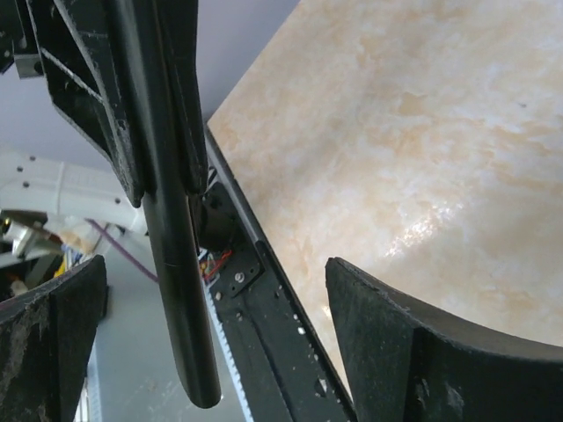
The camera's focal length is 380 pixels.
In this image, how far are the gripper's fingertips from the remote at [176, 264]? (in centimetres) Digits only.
2.2
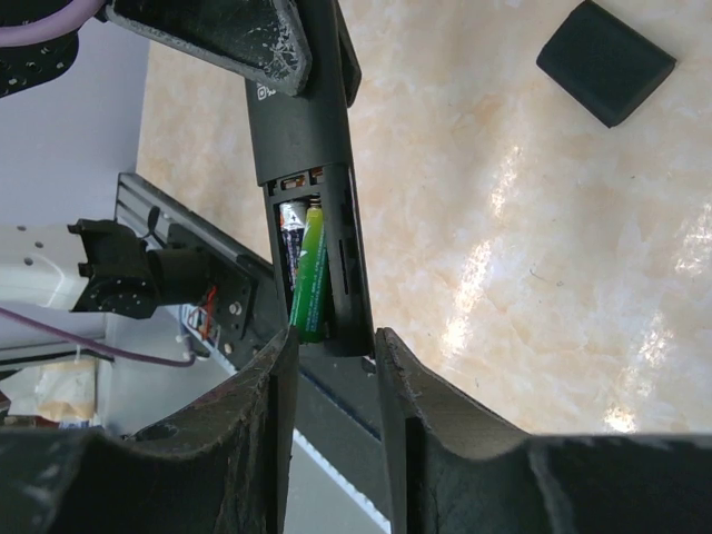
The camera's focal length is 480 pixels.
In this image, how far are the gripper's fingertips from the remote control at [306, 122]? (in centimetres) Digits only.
6.7
